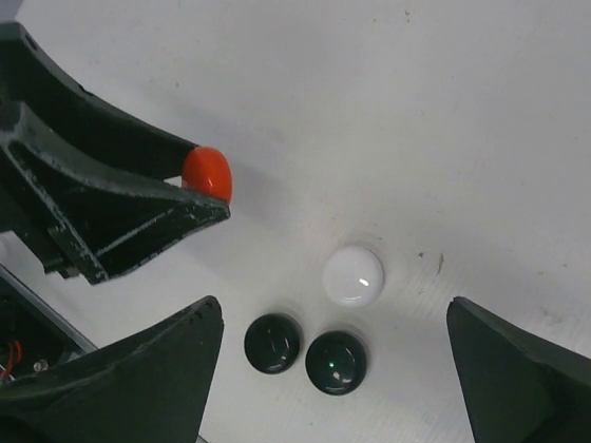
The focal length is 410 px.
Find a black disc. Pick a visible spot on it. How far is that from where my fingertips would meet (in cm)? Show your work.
Where the fingertips would meet: at (335, 304), depth ≈ 14.9 cm
Black disc: at (336, 355), depth ≈ 31.1 cm
Forward = object depth − fingertip depth = 31.1 − 14.9 = 16.2 cm
Right of the fingertips ≈ -0.1 cm
Down from the fingertips ≈ 5.8 cm
Total distance = √(forward² + right² + down²) = √(16.2² + (-0.1)² + 5.8²) = 17.2 cm
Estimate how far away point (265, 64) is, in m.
0.387
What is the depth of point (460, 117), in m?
0.324
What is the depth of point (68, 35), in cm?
47.9
